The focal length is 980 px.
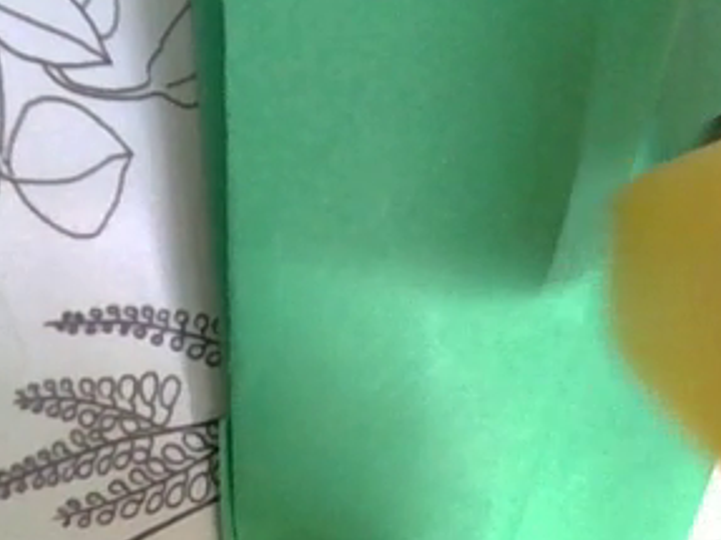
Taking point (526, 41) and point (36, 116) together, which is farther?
point (526, 41)

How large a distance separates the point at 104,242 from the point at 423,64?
0.106 feet

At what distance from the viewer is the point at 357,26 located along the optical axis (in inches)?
3.20

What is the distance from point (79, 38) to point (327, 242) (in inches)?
0.97

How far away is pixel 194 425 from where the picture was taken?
3.06 inches

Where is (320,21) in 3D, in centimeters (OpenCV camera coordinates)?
(-0.3, -2.0, 7.9)

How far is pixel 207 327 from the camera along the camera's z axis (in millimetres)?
78

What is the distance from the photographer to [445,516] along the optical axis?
0.093m

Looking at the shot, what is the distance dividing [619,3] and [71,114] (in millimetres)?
64

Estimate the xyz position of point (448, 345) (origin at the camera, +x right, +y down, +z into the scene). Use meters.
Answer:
(0.008, 0.007, 0.091)

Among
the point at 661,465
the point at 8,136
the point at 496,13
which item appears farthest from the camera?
the point at 661,465

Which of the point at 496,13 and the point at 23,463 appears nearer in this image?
the point at 23,463

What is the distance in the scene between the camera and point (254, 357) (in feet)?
0.258

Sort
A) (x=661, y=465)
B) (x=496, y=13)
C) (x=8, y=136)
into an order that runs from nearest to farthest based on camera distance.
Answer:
(x=8, y=136) < (x=496, y=13) < (x=661, y=465)

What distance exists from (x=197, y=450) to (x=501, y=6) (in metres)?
0.049

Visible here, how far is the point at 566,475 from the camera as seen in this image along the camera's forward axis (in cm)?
11.0

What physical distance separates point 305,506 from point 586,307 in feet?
0.136

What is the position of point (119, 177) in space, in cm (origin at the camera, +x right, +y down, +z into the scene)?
(-1.7, -0.7, 7.2)

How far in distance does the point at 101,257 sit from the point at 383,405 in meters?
0.029

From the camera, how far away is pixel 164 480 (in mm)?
76

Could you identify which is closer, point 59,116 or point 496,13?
point 59,116

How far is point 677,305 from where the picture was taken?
71 millimetres

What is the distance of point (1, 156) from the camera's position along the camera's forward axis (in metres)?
0.066
